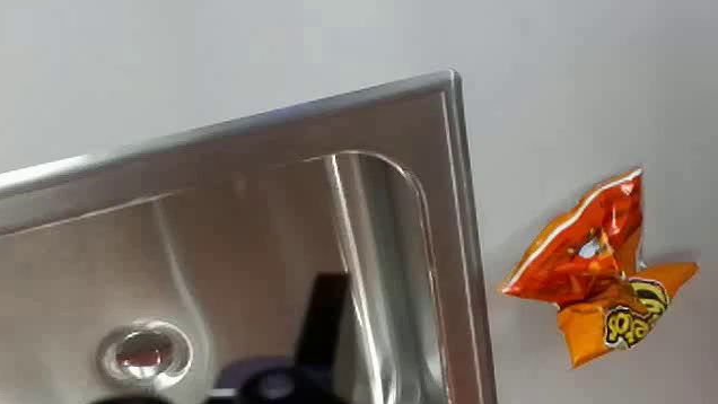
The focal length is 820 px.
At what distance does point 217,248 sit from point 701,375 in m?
0.387

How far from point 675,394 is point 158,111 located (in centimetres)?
45.0

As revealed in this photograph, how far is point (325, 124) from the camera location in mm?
465

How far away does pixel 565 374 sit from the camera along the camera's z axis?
597 millimetres

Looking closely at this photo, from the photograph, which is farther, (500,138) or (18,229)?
(500,138)

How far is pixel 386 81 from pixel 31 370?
1.178 ft

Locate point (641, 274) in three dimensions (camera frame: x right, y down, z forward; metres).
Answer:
(0.195, 0.050, 0.554)

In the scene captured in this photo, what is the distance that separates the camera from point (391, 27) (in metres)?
0.448

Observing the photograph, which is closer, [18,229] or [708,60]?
[18,229]

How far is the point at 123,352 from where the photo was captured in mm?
640

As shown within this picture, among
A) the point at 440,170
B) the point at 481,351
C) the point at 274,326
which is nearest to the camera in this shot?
the point at 440,170

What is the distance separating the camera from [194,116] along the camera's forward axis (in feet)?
1.468

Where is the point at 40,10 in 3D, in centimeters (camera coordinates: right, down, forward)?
(-15.1, -9.1, 40.5)

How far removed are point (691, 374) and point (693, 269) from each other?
11.1 cm

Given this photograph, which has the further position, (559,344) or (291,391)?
(559,344)

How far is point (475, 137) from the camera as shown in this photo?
0.492 metres

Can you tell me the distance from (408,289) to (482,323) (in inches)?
2.71

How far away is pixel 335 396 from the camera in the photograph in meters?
0.110

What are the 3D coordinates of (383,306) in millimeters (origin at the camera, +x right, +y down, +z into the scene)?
(19, 81, 639)

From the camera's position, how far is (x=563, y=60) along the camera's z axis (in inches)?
18.96

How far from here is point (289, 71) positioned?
447 mm

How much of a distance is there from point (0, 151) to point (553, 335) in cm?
37.1

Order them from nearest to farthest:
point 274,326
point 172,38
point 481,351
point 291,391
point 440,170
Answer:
point 291,391, point 172,38, point 440,170, point 481,351, point 274,326
